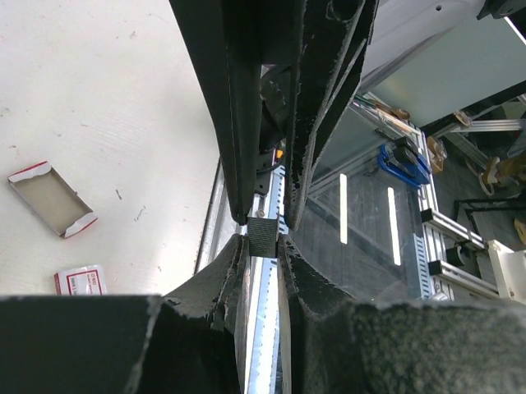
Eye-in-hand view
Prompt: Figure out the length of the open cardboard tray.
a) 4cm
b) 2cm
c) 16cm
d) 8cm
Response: d)

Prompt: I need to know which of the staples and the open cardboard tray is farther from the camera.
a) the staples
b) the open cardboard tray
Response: b)

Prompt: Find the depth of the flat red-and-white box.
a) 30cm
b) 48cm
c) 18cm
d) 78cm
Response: a)

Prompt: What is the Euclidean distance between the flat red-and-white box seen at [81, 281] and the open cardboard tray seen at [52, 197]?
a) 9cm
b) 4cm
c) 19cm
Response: a)

